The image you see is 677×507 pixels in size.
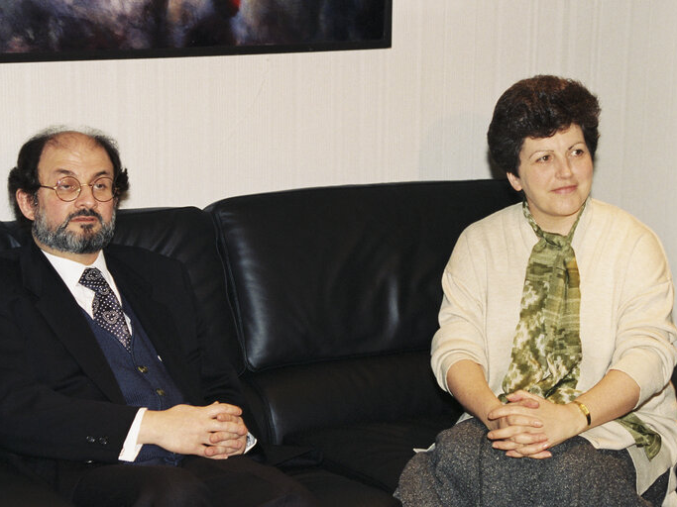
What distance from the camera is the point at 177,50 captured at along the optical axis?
2.82 metres

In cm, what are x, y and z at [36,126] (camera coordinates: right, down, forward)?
(-82, -34, 268)

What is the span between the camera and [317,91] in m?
3.07

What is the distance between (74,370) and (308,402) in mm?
679

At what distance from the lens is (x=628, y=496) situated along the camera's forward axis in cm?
214

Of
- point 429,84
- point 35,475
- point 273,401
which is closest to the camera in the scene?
point 35,475

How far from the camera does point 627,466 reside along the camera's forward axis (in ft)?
7.46

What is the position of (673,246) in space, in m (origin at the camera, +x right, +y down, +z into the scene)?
(1.27, -0.03, 3.79)

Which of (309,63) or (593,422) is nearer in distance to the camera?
(593,422)

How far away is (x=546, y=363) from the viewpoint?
7.97ft

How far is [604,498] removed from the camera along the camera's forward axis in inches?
82.9

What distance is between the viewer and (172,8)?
2778 millimetres

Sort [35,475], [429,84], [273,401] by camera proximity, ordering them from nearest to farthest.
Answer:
[35,475] → [273,401] → [429,84]

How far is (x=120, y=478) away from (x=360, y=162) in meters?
1.48

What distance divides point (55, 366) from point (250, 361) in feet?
2.05

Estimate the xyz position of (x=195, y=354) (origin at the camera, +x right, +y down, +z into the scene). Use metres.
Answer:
(-0.36, 0.25, 2.49)

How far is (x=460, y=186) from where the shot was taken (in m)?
3.02

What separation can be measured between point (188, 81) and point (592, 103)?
1139mm

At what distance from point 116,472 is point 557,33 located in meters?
2.20

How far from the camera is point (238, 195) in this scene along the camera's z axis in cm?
297

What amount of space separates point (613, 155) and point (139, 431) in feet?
7.13

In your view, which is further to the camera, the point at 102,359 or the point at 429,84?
the point at 429,84

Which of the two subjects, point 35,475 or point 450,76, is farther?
point 450,76
